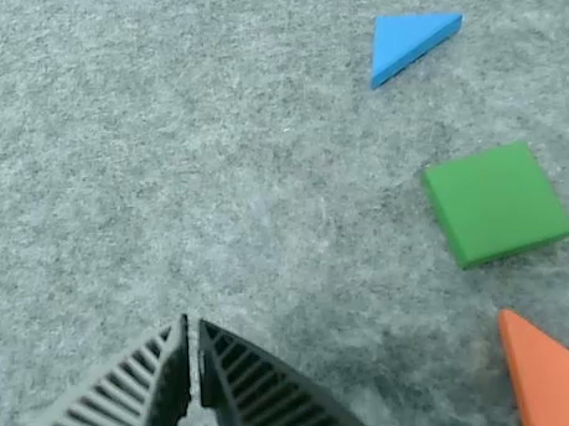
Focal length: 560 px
What depth does the camera see the grey mat at (40, 126) at in meters? -> The depth is 0.249 metres.
Along the viewing direction, how far away is the point at (76, 269) in meters? -> About 0.206 metres from the camera.
Compute the depth of the point at (453, 170) in camera coordinates. Measure in meters. -> Looks like 0.195 metres.
What's the distance between the grey mat at (40, 126) and the point at (453, 170) in meters? -> Approximately 0.177 metres.
Which is further into the scene, the point at (135, 20) or the point at (345, 259)? -> The point at (135, 20) is more distant.
Estimate the camera's range to the point at (41, 181). Measure in meters. -> Close to 0.231 metres.
So how far away from us is the point at (39, 212) in this picture in meters? -> Close to 0.222 metres.
Estimate the real-world distance between the point at (345, 259) and the point at (39, 212). Measure in meters. -> Estimated: 0.125 metres.
